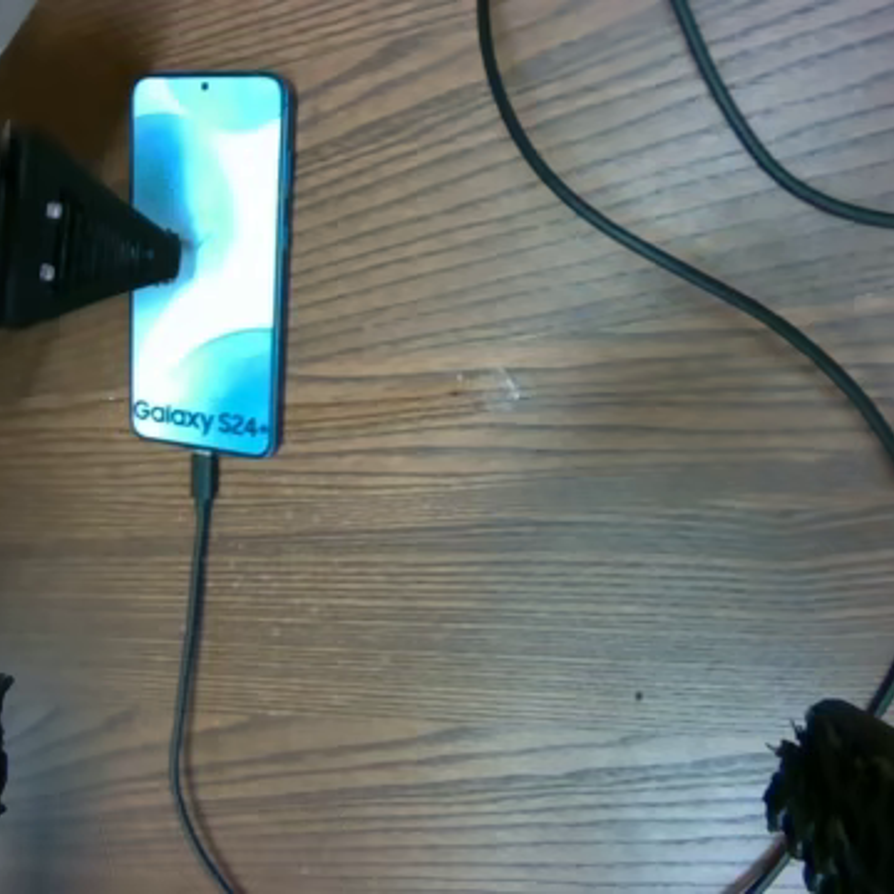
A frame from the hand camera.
Q: Compute the up-down displacement of the phone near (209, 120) from the gripper's pointing axis in the tool frame.
A: up by 0.055 m
Q: Relative to where the hand is now, is the phone left or right?
A: left
Q: From the camera, how far is the phone?
A: 0.329 m
